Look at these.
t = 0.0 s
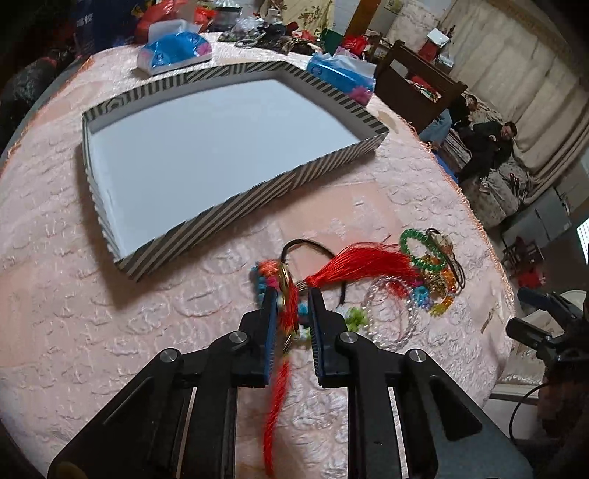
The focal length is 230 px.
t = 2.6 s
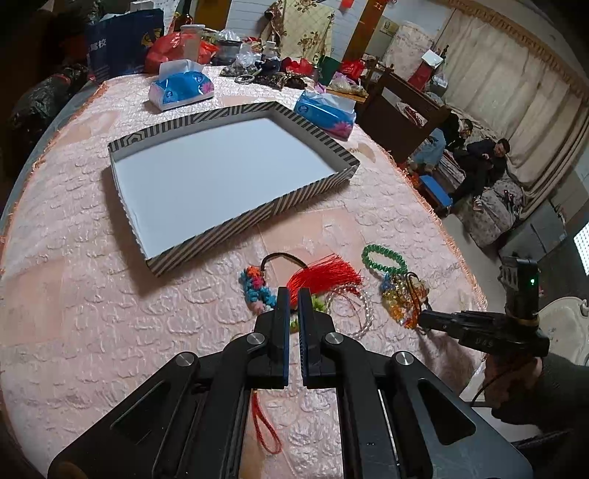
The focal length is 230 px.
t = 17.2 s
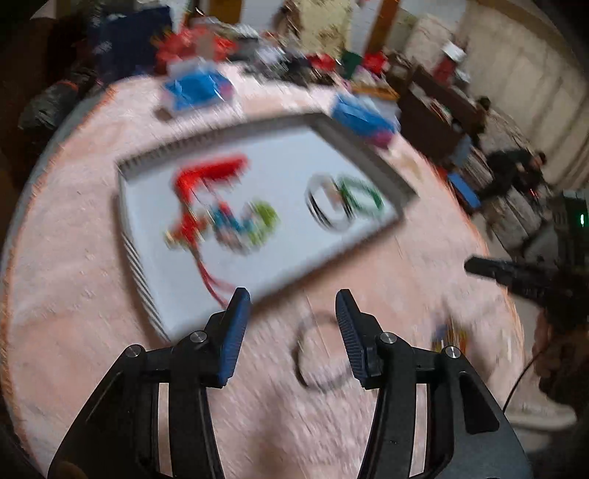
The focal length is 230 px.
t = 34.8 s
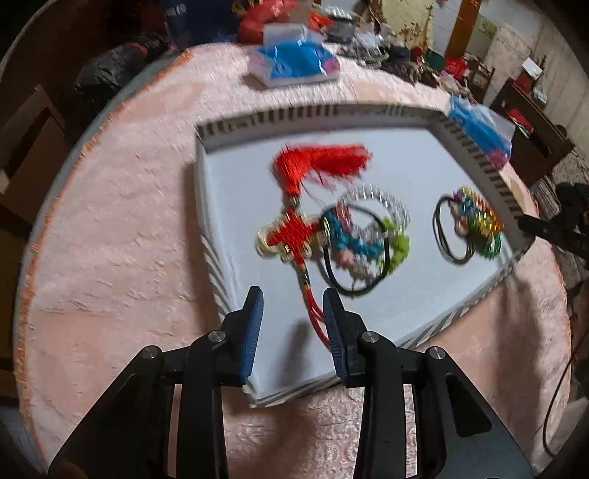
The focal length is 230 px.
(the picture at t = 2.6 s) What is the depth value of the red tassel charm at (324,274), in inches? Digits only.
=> 9.6
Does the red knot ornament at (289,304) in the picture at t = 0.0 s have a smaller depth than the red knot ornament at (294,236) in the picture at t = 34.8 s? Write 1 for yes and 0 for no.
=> 1
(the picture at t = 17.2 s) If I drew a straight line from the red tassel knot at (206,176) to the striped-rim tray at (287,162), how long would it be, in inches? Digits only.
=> 4.4
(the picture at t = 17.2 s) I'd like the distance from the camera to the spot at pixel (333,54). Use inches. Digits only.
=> 85.0
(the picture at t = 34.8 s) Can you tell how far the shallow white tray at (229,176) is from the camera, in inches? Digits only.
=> 7.6
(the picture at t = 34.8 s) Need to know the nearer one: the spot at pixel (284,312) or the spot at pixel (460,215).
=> spot at pixel (284,312)
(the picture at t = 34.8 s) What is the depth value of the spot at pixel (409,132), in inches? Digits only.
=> 9.9
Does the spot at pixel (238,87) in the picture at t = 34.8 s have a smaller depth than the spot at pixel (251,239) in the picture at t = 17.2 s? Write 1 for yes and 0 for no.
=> 0
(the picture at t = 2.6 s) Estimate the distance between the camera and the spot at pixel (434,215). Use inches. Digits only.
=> 15.4
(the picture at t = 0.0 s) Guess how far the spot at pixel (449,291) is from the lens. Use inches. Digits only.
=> 8.1
